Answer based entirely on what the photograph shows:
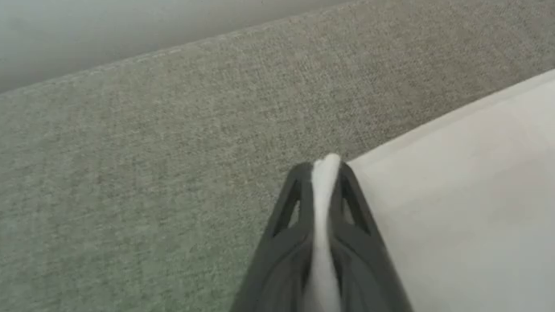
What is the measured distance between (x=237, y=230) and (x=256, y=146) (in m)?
0.030

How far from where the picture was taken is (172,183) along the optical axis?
0.432 feet

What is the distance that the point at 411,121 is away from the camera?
139 millimetres

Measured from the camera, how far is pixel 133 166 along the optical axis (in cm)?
13.7

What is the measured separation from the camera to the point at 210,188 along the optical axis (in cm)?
13.0

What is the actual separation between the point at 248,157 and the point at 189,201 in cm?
2.3

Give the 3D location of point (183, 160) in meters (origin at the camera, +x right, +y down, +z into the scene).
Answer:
(-0.030, 0.001, 0.136)

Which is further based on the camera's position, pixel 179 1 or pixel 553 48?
pixel 179 1

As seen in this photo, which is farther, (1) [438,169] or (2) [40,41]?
(2) [40,41]

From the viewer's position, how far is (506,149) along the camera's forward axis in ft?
0.422

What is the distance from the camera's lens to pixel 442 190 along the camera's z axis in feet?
0.403

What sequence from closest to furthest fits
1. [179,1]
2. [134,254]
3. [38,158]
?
[134,254], [38,158], [179,1]

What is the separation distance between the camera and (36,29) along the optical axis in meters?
0.229

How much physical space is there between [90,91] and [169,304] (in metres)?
0.090

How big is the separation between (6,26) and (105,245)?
16.8 cm

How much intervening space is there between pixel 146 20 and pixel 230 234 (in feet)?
0.531

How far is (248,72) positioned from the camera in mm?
155

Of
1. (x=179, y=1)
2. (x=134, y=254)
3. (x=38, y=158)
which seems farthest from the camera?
(x=179, y=1)

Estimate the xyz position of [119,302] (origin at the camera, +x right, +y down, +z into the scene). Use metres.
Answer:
(-0.041, 0.038, 0.114)

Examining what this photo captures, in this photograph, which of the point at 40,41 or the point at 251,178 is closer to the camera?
the point at 251,178

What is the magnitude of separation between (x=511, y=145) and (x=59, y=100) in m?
0.165

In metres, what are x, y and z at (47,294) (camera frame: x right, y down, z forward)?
(-0.060, 0.036, 0.118)

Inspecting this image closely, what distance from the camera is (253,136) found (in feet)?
0.457
